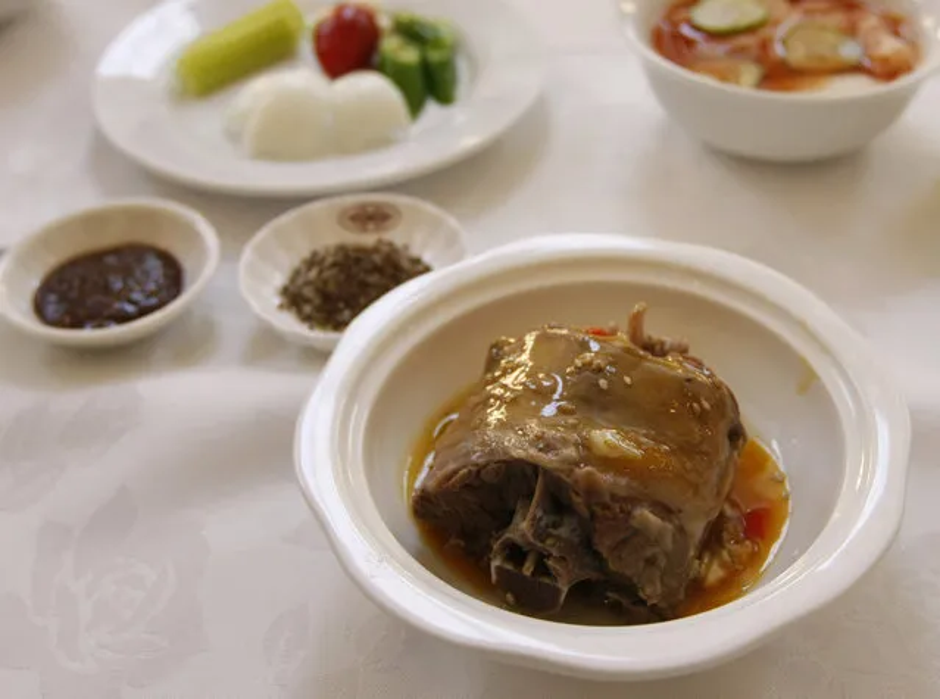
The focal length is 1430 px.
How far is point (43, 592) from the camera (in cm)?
45.4
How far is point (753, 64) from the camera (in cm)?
59.1
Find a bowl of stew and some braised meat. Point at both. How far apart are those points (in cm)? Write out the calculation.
Bowl of stew: pixel (605, 455), depth ≈ 39.8 cm
Braised meat: pixel (586, 467), depth ≈ 39.5 cm
Difference in the image plane ≈ 0.6 cm
Depth difference = 39.8 - 39.5 = 0.3 cm
Straight-line distance = sqrt(difference in the image plane^2 + depth difference^2) = sqrt(0.6^2 + 0.3^2) = 0.7 cm
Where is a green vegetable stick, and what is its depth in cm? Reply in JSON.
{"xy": [403, 69], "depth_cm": 65.8}
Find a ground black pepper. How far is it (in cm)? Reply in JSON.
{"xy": [346, 281], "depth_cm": 54.4}
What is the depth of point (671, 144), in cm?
62.3
